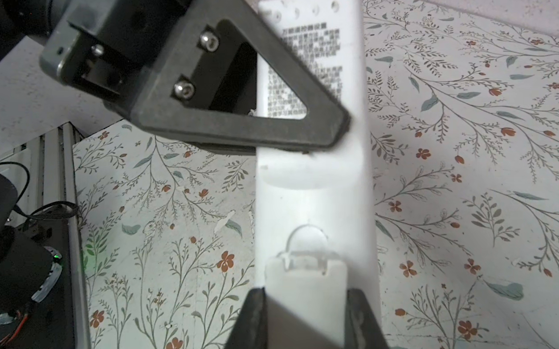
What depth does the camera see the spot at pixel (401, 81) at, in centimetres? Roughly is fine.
~43 centimetres.
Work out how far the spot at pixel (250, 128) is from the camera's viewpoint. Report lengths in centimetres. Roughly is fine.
~12 centimetres.
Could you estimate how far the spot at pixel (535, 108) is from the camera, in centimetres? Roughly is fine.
~34 centimetres.
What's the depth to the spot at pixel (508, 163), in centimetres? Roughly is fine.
~31 centimetres.
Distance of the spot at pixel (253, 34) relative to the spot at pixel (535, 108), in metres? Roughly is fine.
~0.40 metres.
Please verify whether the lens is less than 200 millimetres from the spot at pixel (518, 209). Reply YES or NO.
NO.
